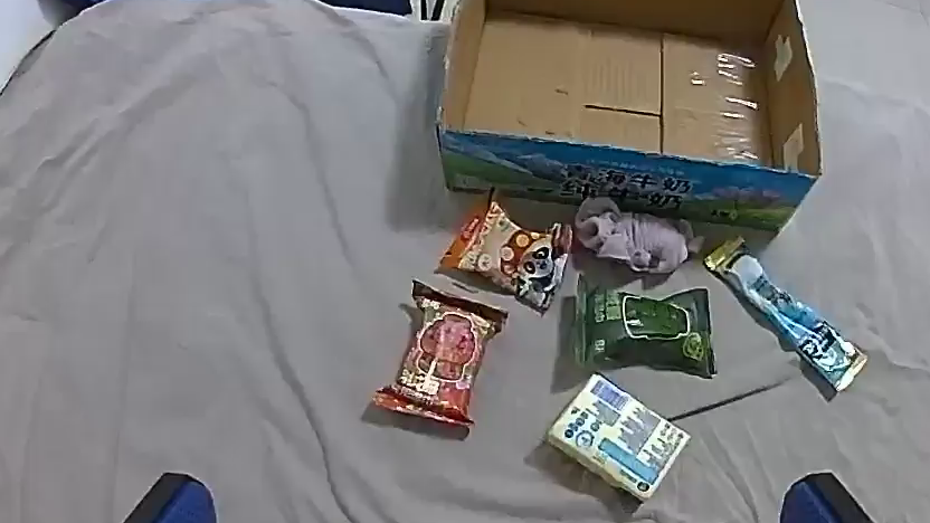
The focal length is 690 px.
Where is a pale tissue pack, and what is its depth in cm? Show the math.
Pixel: (618, 436)
Edges: (568, 405), (669, 472)
Apparent size = √((669 - 568)² + (472 - 405)²) = 121 px
Real size ≈ 9.0 cm
Distance = focal length × real size / apparent size = 690 × 9.0 / 121 = 51.3 cm
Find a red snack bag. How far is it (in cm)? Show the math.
Pixel: (439, 361)
Edges: (420, 417), (459, 297)
Apparent size = √((459 - 420)² + (417 - 297)²) = 126 px
Real size ≈ 10.3 cm
Distance = focal length × real size / apparent size = 690 × 10.3 / 126 = 56.4 cm
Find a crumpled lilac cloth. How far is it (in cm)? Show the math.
Pixel: (633, 238)
Edges: (575, 223), (689, 254)
Apparent size = √((689 - 575)² + (254 - 223)²) = 118 px
Real size ≈ 10.4 cm
Distance = focal length × real size / apparent size = 690 × 10.4 / 118 = 60.8 cm
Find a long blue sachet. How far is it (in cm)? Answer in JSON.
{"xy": [789, 313], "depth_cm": 56.3}
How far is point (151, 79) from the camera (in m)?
0.676
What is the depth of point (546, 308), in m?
0.575
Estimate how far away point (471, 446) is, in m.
0.521
